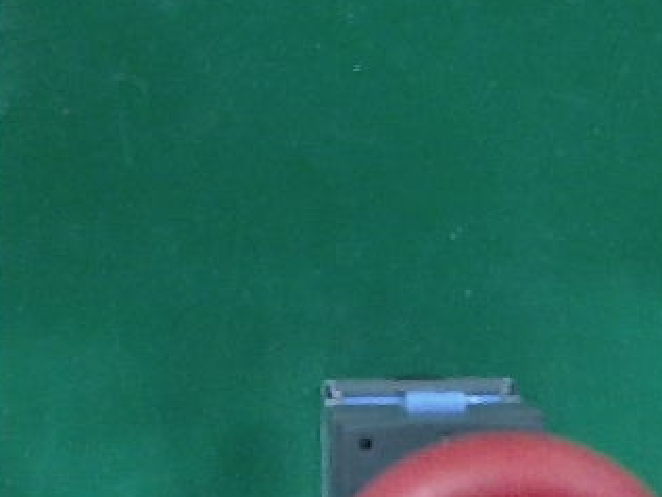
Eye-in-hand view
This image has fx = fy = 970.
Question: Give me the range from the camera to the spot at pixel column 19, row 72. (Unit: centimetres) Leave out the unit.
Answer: 15.7

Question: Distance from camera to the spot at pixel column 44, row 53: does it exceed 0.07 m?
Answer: yes

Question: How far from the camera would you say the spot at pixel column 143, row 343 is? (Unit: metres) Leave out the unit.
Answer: 0.156

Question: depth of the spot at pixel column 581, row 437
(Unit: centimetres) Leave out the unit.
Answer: 15.7

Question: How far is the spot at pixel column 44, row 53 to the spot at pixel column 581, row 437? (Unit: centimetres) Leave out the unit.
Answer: 10.6

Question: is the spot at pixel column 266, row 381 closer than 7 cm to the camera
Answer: no

